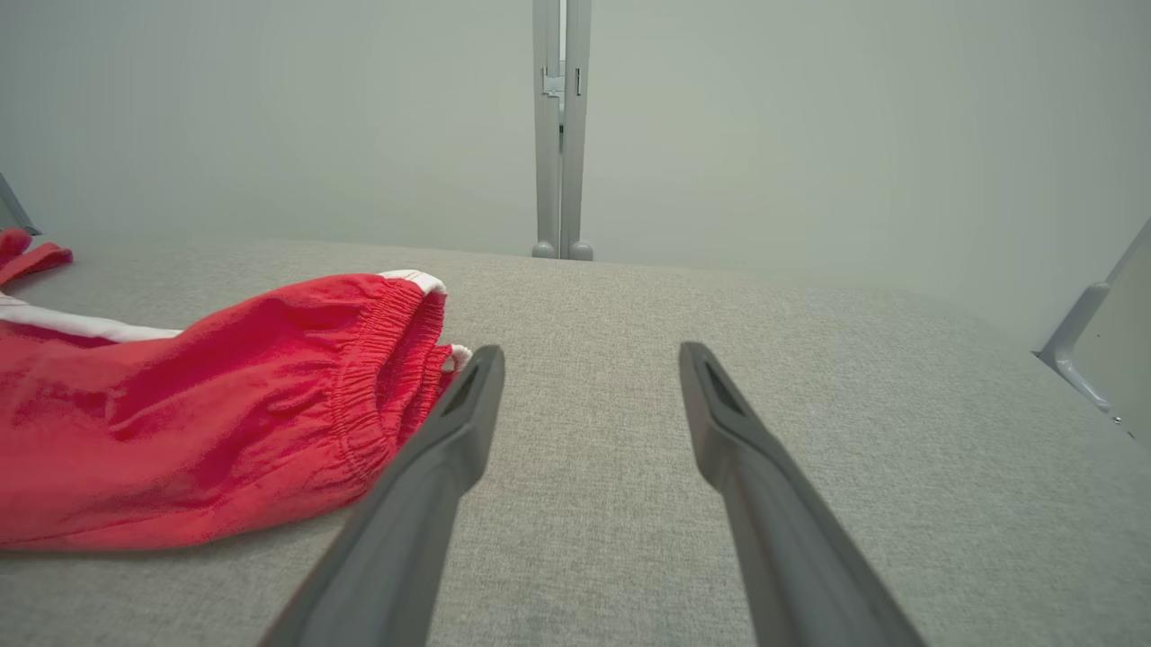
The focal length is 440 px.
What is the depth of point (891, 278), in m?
0.745
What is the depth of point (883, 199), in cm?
67.5
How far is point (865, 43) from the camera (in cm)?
56.3
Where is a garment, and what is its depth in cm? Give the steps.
Position in the image: (198, 434)
Opposite edges: (226, 309), (240, 532)
Apparent size = √((240 − 226)² + (532 − 309)²) = 223 px
Actual size ≈ 8.8 cm
Depth = focal length × actual size ÷ apparent size = 440 × 8.8 ÷ 223 = 17.4 cm
